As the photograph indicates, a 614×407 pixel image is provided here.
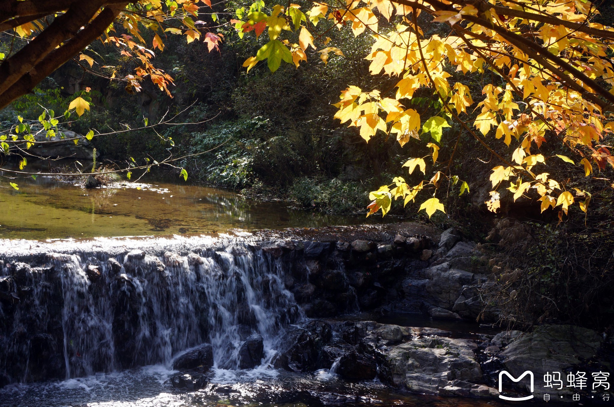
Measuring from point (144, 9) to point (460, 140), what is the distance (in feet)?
22.7

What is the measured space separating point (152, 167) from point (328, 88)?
8.58 meters

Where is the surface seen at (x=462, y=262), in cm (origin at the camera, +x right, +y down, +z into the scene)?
(246, 94, 705)

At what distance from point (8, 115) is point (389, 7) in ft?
58.4

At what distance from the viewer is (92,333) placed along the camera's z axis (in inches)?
220

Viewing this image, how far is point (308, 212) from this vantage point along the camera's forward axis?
1007cm

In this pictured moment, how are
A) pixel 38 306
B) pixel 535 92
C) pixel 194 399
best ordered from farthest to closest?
pixel 38 306 > pixel 194 399 > pixel 535 92

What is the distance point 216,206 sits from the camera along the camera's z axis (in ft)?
33.2

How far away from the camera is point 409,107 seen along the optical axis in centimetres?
980

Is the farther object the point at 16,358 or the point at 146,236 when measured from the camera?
the point at 146,236

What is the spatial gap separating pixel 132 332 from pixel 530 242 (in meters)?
5.19

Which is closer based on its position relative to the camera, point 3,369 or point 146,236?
point 3,369

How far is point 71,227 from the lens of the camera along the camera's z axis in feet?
22.9

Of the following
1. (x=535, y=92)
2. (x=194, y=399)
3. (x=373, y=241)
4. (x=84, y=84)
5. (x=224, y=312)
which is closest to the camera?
(x=535, y=92)

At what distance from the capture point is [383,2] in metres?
1.79

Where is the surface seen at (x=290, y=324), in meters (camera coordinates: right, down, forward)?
(-0.25, 1.77, 6.54)

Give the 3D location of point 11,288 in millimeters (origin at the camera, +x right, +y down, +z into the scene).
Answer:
(-3507, 1013, 5273)

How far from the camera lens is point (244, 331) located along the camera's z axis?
625cm

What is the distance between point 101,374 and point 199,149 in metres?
10.6

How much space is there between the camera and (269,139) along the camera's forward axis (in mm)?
12664

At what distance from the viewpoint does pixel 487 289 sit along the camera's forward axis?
6.20 m

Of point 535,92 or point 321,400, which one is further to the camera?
point 321,400

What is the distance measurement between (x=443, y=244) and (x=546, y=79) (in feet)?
18.0
